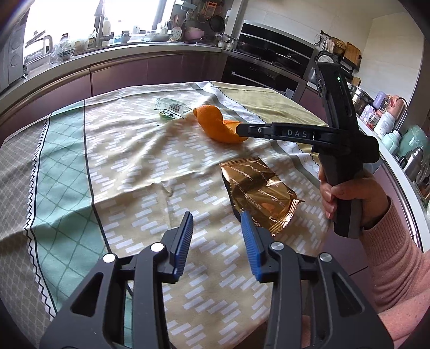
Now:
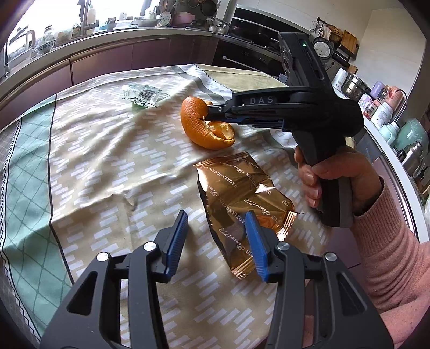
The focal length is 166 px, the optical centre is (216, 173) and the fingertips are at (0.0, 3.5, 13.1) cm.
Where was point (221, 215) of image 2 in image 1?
[241, 199]
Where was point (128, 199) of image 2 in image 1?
[165, 188]
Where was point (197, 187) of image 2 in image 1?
[222, 179]
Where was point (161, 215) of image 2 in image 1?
[193, 200]
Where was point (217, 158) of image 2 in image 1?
[235, 160]
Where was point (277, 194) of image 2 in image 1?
[283, 187]
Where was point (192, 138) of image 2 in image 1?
[212, 142]
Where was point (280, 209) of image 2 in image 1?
[286, 197]
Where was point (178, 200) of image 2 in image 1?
[206, 191]
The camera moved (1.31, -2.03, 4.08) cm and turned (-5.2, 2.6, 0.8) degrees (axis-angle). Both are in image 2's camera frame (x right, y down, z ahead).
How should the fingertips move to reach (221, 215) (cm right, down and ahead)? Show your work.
In image 1: (241, 199)
Lens distortion: small
Corrected for the turn = (241, 199) rotated by (5.2, -2.6, -0.8) degrees = (233, 183)
Parallax in y = 183 − 215 = -32 px
Pixels from centre = 183 − 173 = 10 px
Depth = (focal length × move down − pixels from centre × move ahead) ÷ parallax = (166 × (-2.03) − 10 × 4.08) ÷ (-32) = (-336.98 − 40.8) ÷ (-32) = -377.78 ÷ (-32) = 11.8 cm
Right of the camera = (x − centre x) × depth ÷ focal length = (221 − 216) × 11.8 ÷ 166 = 0.4 cm
Down from the camera = (y − centre y) × depth ÷ focal length = (215 − 173) × 11.8 ÷ 166 = 3.0 cm
From the fingertips = (right, down, depth) − fingertips = (0.4, 3.0, 11.8) − (0.0, 3.5, 13.1) = (0.4, -0.5, -1.3) cm
Between the fingers? yes
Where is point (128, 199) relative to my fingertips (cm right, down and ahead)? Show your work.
In image 1: (165, 188)
Lens distortion: too large to triangulate
Estimated depth ≈ 12.0 cm
Right of the camera ≈ -7.2 cm
Down from the camera ≈ 2.1 cm
From the fingertips = (right, down, depth) − fingertips = (-7.2, 2.1, 12.0) − (0.0, 3.5, 13.1) = (-7.2, -1.4, -1.1) cm
Between the fingers? no
